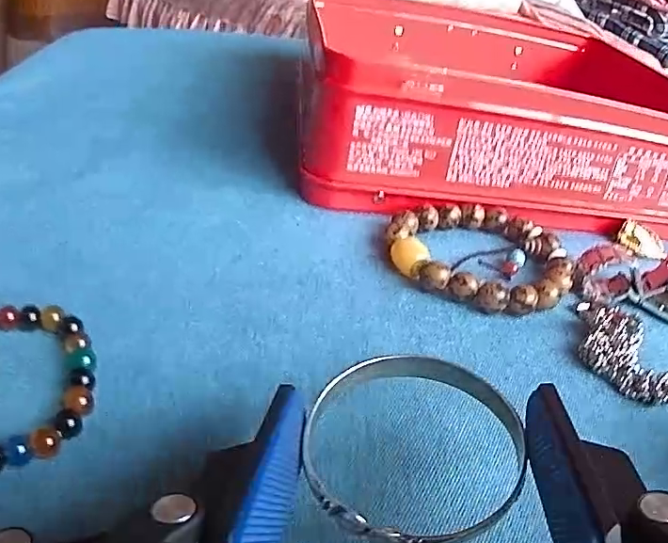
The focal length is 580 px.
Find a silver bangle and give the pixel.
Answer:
(416, 365)

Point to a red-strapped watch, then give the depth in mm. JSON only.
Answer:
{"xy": [652, 281], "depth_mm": 213}

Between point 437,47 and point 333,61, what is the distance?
0.796 ft

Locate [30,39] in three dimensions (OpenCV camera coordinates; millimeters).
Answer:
(-1578, -1134, 2471)

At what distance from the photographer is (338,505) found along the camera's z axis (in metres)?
0.115

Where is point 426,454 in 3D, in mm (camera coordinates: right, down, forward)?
(24, 48, 146)

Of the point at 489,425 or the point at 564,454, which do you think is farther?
the point at 489,425

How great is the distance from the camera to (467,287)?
19.8 centimetres

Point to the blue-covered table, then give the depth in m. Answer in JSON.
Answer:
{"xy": [133, 220], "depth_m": 0.221}

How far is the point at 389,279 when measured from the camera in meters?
0.211

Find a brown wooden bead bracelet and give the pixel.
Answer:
(405, 253)

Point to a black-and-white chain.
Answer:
(622, 355)

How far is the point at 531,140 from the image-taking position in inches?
9.22

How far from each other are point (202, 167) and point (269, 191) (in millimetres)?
39

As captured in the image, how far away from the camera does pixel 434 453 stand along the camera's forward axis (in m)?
0.147

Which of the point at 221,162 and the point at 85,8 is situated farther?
the point at 85,8

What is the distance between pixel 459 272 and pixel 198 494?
0.138m

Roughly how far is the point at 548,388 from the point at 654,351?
0.111m

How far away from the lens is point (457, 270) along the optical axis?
0.220 metres

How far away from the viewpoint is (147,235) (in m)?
0.214

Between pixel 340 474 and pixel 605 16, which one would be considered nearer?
pixel 340 474

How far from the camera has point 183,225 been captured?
22.4 cm
